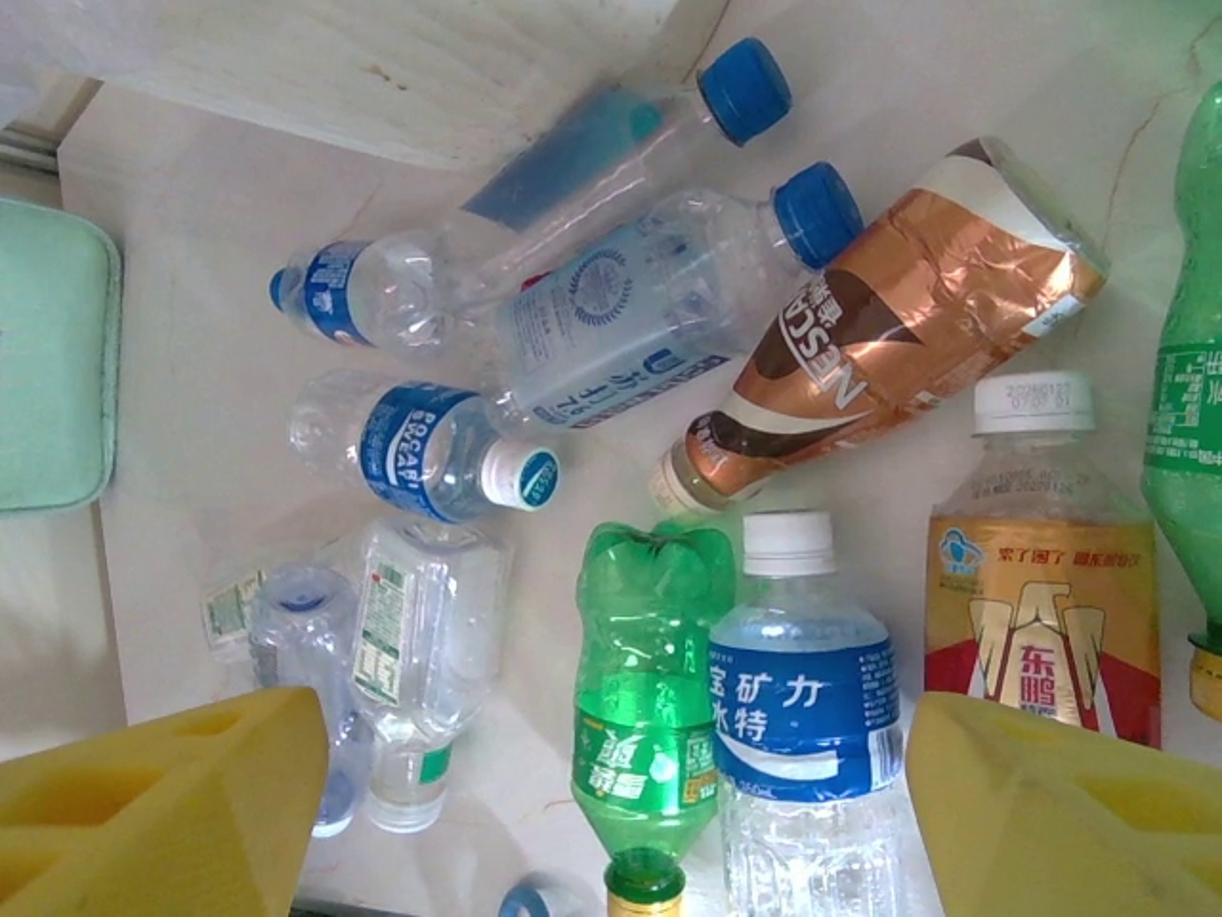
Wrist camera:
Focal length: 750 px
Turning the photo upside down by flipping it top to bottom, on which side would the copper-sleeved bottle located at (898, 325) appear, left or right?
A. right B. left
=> A
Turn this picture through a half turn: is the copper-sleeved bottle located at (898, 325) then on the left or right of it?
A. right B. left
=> B
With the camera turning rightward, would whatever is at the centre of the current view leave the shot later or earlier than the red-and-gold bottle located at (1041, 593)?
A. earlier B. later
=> A
